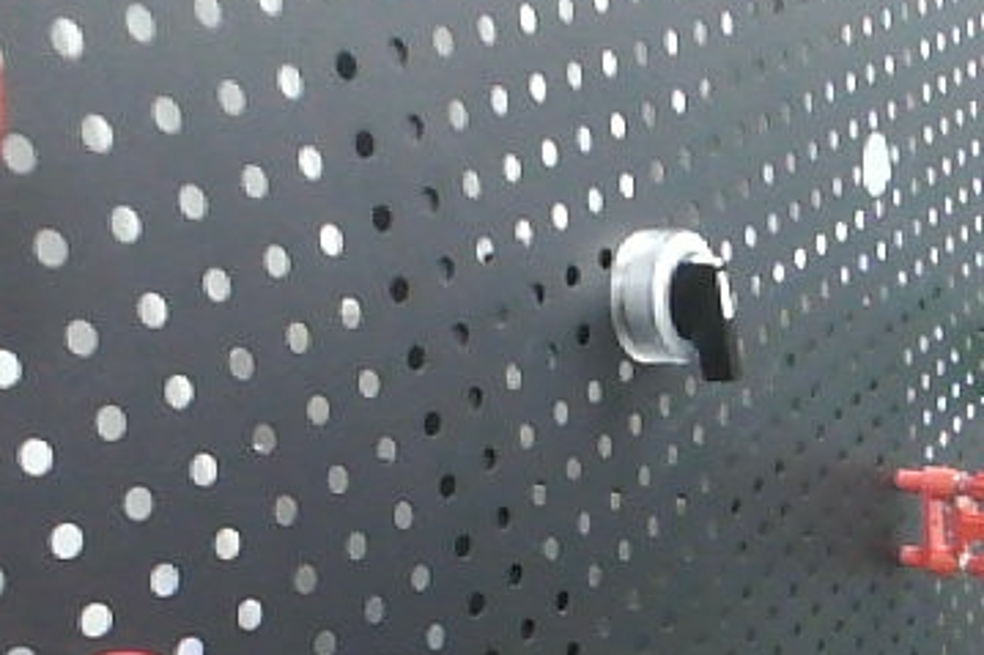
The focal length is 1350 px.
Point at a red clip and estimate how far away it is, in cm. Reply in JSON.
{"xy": [952, 491], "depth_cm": 52.0}
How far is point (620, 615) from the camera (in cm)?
38.4
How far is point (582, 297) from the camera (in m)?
0.355
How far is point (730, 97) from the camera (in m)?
0.408
